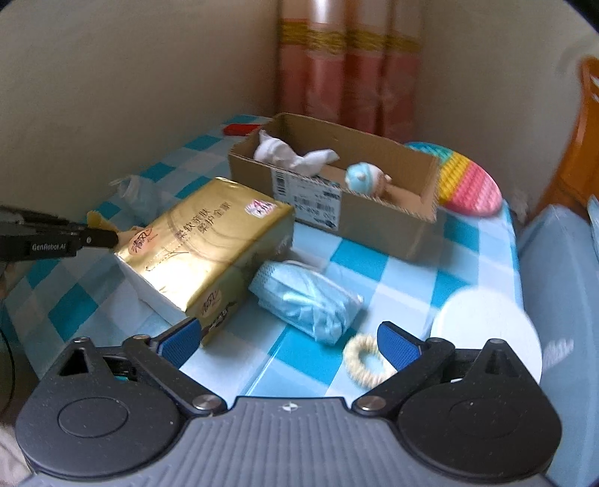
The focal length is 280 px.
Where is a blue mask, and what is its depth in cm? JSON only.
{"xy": [298, 295], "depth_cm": 21.0}
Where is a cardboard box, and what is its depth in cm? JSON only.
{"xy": [392, 224], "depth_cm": 24.8}
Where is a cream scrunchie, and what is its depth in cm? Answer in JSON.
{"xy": [358, 344], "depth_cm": 20.2}
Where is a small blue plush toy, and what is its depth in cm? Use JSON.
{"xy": [365, 178], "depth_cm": 29.8}
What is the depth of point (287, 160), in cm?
30.0
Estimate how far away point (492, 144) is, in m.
0.80
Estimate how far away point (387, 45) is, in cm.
52.9
